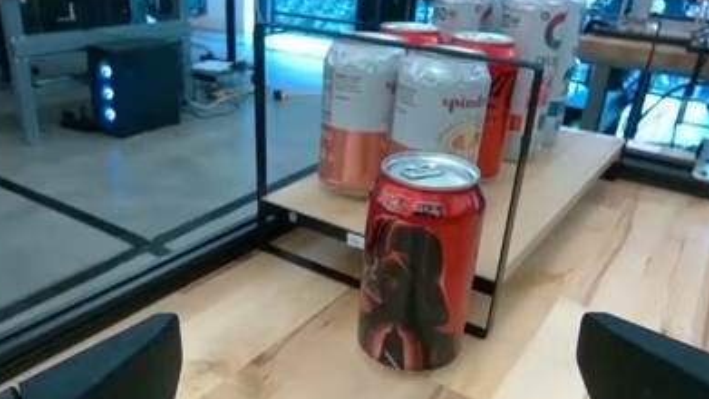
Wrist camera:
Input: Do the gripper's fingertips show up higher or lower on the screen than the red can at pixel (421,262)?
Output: lower
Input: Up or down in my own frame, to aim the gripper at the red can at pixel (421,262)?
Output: down
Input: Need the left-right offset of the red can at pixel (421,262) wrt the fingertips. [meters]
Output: right by 0.040
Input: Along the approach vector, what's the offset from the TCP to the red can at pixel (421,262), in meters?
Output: 0.193
